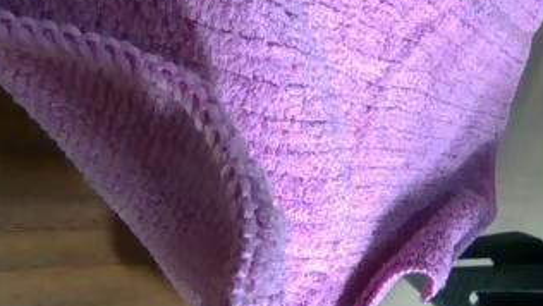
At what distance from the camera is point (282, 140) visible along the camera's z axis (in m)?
0.146

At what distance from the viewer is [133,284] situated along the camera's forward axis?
0.459 feet

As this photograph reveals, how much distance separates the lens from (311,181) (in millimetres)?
164

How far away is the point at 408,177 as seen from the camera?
245 millimetres

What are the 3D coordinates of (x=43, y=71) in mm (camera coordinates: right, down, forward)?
(-37, -13, 87)

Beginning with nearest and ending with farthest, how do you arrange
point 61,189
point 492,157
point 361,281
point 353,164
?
point 61,189
point 353,164
point 361,281
point 492,157

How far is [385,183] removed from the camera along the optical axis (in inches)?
9.01

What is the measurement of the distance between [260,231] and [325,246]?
0.323 ft

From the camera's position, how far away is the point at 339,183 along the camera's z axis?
0.180m

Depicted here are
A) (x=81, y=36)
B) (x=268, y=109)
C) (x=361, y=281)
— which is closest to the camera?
(x=81, y=36)

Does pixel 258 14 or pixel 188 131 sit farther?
pixel 258 14

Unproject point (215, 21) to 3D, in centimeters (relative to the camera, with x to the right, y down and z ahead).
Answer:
(-1.2, -2.7, 11.6)

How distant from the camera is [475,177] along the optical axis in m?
0.301

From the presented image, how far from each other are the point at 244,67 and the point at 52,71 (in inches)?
1.91

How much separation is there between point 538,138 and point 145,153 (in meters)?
0.409

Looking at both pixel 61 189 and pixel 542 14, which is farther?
pixel 542 14

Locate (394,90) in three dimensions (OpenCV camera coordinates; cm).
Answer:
(4.2, -2.2, 20.5)

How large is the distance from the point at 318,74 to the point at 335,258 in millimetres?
81

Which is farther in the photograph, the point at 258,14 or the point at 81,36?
the point at 258,14

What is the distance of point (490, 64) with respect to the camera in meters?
0.265

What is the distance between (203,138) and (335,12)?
0.077 meters

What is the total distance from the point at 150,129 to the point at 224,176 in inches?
0.61

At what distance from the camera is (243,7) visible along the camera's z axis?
0.121m
